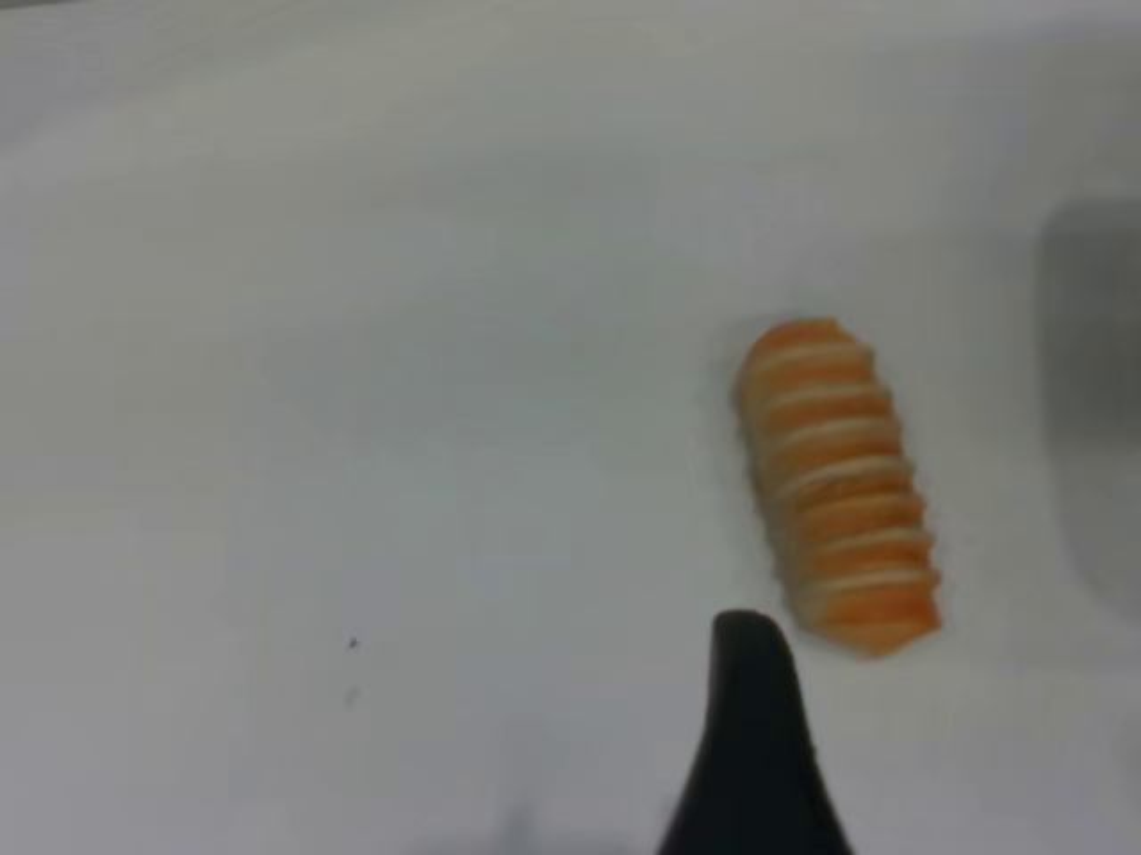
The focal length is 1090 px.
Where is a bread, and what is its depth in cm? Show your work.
Pixel: (842, 506)
Edges: (787, 322), (887, 653)
Span in the image = sqrt((887 - 787)^2 + (653 - 322)^2) = 346 px
Real span: about 14.8 cm
Depth = focal length * real span / span in the image = 1090 * 14.8 / 346 = 46.6 cm
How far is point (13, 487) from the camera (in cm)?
48.5
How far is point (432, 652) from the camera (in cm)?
46.1
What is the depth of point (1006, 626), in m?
0.468
